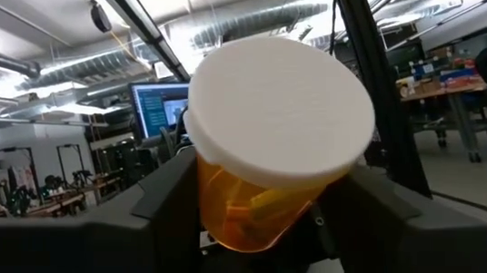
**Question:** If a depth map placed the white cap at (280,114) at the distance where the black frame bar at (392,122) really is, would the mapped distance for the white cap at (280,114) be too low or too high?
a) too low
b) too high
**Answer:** b)

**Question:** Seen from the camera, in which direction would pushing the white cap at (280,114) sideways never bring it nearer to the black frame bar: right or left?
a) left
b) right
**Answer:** a)

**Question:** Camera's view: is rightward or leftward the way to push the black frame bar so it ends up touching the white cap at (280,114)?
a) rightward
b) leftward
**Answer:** b)

